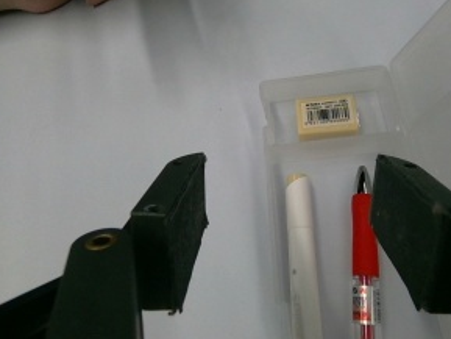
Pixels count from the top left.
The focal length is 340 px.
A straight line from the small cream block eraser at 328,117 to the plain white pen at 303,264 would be 0.078 metres long.
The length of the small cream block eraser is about 0.033 metres.
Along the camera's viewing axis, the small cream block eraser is 0.184 metres out.
